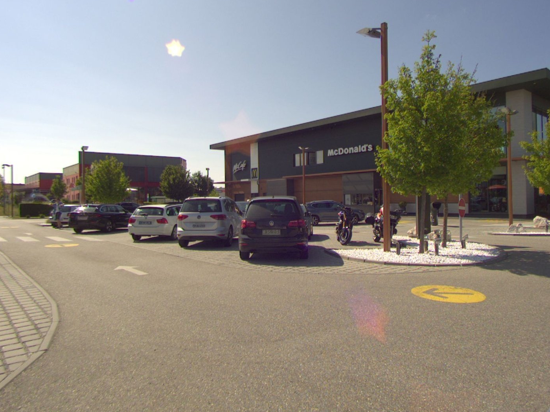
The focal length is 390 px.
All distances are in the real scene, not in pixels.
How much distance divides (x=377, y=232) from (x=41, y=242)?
1231 centimetres

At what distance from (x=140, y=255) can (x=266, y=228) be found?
3.86 meters

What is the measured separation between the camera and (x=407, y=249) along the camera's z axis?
414 inches

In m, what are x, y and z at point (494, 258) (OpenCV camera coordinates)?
(4.83, 1.10, 8.72)

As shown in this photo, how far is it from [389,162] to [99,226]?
608 inches

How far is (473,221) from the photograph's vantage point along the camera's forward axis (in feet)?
84.5

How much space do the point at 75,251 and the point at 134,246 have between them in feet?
6.95

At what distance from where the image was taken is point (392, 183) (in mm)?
10017

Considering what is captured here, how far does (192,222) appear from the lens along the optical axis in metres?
12.6

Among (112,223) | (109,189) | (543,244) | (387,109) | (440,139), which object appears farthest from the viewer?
(109,189)

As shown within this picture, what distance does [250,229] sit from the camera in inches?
365

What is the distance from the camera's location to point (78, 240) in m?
15.2

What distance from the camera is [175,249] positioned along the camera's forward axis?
12178 mm

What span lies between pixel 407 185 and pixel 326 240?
5.00 m

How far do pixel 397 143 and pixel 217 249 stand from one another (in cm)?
609

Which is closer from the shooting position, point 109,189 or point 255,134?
point 109,189

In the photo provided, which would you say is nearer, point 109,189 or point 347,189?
point 109,189

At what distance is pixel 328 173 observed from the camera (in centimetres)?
3854

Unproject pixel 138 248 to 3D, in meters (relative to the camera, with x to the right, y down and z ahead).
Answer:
(-4.41, 1.30, 12.61)

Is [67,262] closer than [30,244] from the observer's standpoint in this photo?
Yes

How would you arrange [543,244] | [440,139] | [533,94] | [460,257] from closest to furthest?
[460,257], [440,139], [543,244], [533,94]

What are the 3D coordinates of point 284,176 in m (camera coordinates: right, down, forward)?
(1.02, -3.17, 43.53)

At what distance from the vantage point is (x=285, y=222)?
9.21 metres
